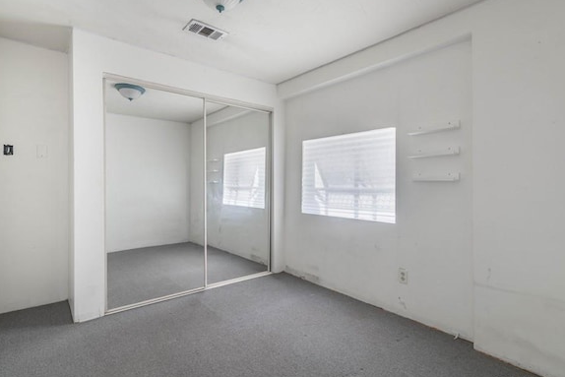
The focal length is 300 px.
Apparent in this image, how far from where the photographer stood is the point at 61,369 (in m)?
2.02

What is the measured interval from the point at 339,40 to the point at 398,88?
0.73 meters

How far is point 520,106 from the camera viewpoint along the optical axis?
6.79 feet

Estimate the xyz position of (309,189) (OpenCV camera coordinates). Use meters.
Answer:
(0.35, 0.01, 3.85)

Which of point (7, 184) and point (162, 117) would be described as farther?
point (162, 117)

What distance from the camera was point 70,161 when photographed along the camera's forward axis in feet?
9.29

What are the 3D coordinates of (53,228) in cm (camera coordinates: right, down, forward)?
(-241, 42, 312)

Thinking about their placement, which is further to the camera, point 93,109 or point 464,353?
point 93,109

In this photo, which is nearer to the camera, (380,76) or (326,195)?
(380,76)

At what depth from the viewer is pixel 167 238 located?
3.73m

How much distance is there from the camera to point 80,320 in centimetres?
268

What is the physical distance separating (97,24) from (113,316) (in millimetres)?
2645

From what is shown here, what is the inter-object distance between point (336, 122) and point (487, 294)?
219 cm

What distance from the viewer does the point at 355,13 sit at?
2.39 meters

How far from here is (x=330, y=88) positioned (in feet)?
11.7

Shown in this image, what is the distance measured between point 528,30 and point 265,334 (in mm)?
2967

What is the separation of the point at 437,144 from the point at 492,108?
49 cm

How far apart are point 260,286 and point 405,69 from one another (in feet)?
9.33

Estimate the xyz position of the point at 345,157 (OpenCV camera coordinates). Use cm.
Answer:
(72, -36, 337)

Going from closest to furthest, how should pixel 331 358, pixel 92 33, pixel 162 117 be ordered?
pixel 331 358
pixel 92 33
pixel 162 117

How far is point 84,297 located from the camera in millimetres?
2699

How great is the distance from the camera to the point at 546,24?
76.7 inches

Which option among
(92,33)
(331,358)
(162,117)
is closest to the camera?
(331,358)
